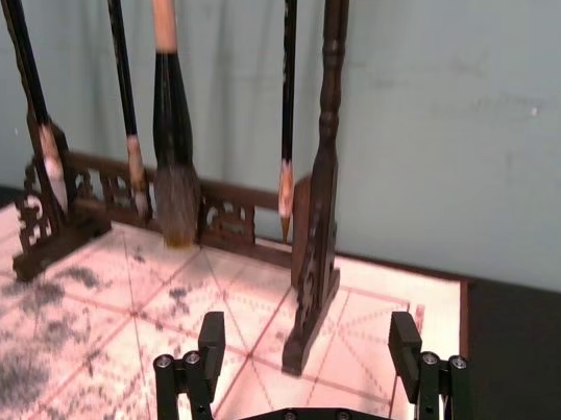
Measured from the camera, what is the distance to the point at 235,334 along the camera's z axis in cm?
31.0

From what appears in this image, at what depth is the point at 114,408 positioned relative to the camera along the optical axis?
257mm

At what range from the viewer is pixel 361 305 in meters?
0.338

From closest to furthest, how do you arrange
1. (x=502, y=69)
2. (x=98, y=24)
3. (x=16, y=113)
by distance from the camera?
(x=502, y=69) < (x=98, y=24) < (x=16, y=113)

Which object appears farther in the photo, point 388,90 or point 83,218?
point 83,218

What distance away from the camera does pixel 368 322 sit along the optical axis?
0.322 meters

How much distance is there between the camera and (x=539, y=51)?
29.5 cm

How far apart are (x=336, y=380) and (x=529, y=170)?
0.230 meters

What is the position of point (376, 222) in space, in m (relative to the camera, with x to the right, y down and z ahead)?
(0.092, 0.012, 0.393)

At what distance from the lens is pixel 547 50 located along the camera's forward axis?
0.962 ft

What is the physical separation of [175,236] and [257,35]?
0.186 metres

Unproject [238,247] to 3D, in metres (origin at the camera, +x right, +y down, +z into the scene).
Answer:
(-0.032, 0.028, 0.312)

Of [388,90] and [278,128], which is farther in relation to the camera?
[278,128]

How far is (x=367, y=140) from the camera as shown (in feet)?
1.193

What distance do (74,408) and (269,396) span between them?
12.0 centimetres

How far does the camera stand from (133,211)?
34.2 centimetres

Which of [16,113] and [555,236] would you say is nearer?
[555,236]

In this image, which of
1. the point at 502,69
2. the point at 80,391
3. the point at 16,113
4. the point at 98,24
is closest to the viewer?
the point at 80,391

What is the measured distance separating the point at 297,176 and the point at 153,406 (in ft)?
0.746

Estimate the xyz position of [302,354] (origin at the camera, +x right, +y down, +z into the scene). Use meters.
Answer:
(0.015, 0.095, 0.274)

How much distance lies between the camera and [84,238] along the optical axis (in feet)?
1.337

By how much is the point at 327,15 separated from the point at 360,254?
0.249m

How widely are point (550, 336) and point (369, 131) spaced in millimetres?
213
